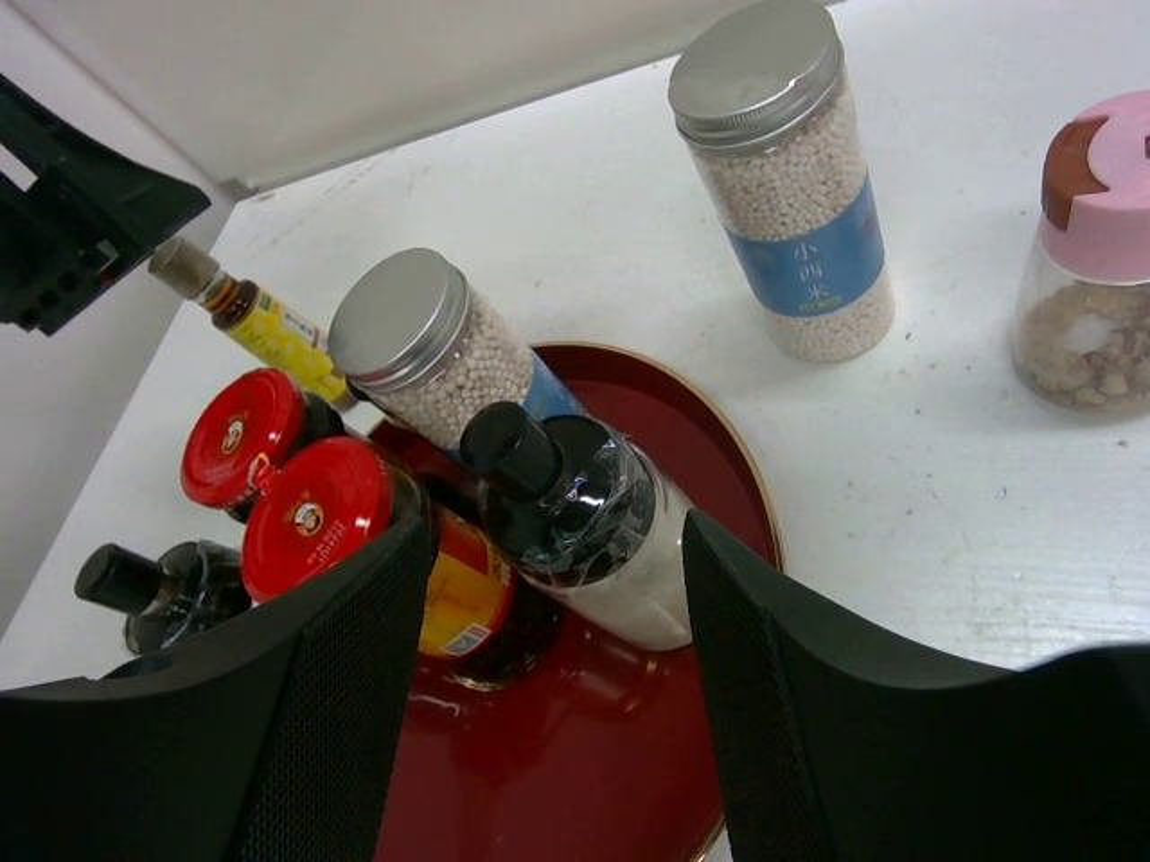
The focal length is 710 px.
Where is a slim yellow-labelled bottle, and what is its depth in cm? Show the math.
Position in the image: (248, 315)
Edge pixels: (241, 345), (274, 296)
Size in pixels = √((274 − 241)² + (345 − 296)²) = 59 px
True size ≈ 3.7 cm
Distance from the camera = focal length × true size / size in pixels = 710 × 3.7 / 59 = 44.5 cm
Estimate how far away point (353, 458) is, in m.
0.253
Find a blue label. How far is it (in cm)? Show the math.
Position in the image: (813, 273)
Edge pixels: (750, 283), (879, 233)
Size in pixels = √((879 − 750)² + (283 − 233)²) = 138 px
True size ≈ 5.4 cm
Distance from the camera = focal length × true size / size in pixels = 710 × 5.4 / 138 = 27.8 cm
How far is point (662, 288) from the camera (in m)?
0.413
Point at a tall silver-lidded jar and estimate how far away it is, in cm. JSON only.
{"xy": [760, 90], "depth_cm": 22.5}
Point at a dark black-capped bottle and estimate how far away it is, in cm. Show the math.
Position in the image: (581, 510)
Edge pixels: (542, 589), (633, 447)
Size in pixels = √((633 − 542)² + (589 − 447)²) = 169 px
True size ≈ 5.7 cm
Distance from the camera = focal length × true size / size in pixels = 710 × 5.7 / 169 = 23.9 cm
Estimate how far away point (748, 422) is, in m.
0.344
